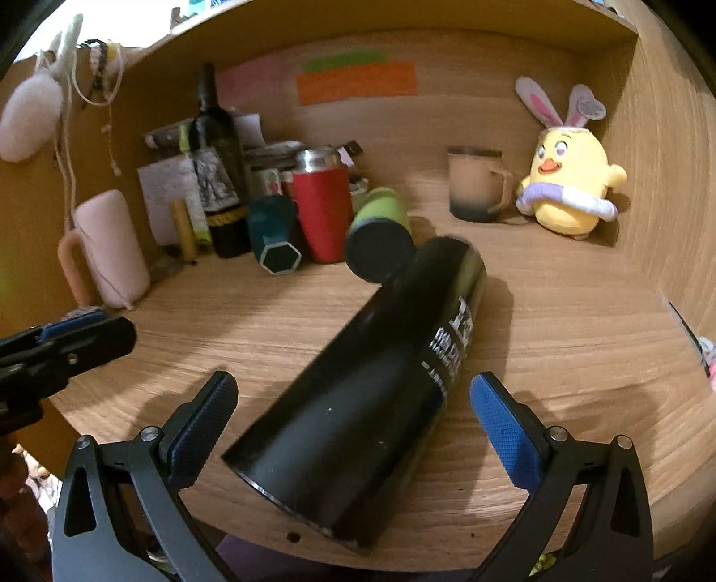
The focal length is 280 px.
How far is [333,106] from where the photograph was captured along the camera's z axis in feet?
1.315

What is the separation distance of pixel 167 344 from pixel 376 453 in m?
0.224

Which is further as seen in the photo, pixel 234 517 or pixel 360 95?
pixel 360 95

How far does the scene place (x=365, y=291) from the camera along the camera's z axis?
25.8cm

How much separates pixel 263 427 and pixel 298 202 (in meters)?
0.251

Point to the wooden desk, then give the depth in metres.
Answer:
[560, 313], 0.192 metres

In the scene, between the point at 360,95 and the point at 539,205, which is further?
the point at 360,95

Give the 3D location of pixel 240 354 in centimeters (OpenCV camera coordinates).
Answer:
(-8.6, 4.4, 19.8)

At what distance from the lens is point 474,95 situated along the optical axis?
13.53 inches

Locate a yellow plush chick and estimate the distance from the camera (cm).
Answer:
(568,179), 26.6 cm

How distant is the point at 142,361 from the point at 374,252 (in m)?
0.241

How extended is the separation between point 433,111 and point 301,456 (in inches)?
19.67

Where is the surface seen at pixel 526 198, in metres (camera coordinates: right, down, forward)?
(0.259, -0.148, 0.334)

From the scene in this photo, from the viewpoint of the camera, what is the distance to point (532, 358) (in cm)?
15.9

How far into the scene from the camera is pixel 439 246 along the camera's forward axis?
0.568 ft

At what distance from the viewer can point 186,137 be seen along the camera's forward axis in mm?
306

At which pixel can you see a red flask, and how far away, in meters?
(322, 206), 0.278 meters

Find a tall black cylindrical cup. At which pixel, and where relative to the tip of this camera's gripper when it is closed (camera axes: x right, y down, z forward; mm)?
(372, 385), offset (6, -5, -33)

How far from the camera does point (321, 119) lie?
417 mm

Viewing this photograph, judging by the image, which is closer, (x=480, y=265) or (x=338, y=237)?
(x=480, y=265)

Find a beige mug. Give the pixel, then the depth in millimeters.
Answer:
[479,188], 356 millimeters

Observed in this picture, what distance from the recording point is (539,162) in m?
0.318
